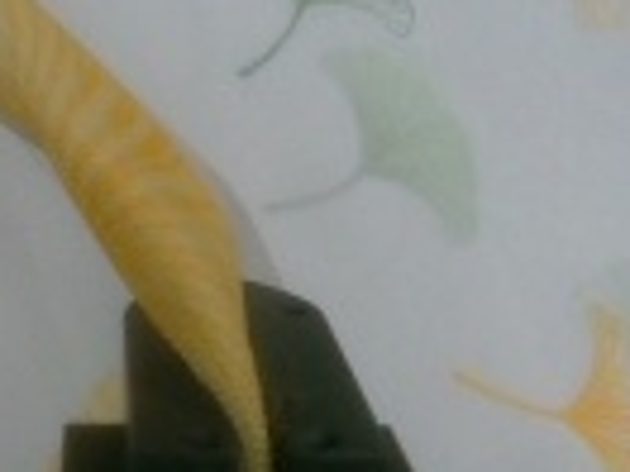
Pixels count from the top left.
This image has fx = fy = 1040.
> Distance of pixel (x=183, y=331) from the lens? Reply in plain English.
Pixel (x=183, y=331) lies at roughly 9.7 cm from the camera.
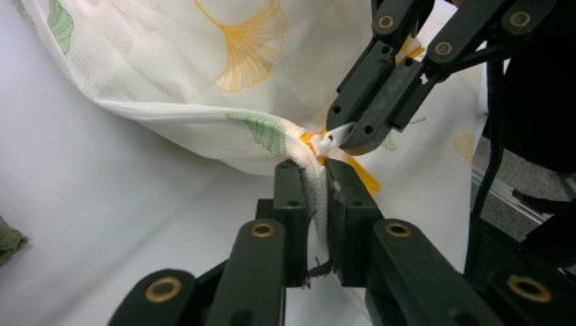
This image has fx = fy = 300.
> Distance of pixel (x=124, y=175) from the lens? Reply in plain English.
Pixel (x=124, y=175) lies at roughly 16.2 cm from the camera.
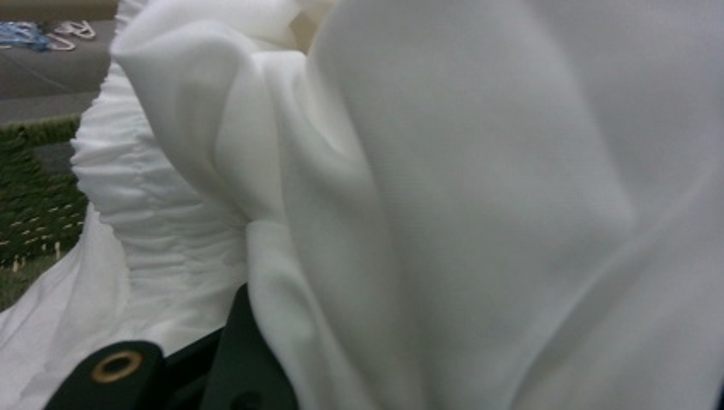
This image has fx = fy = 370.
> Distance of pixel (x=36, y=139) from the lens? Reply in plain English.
Pixel (x=36, y=139) lies at roughly 25.3 cm from the camera.
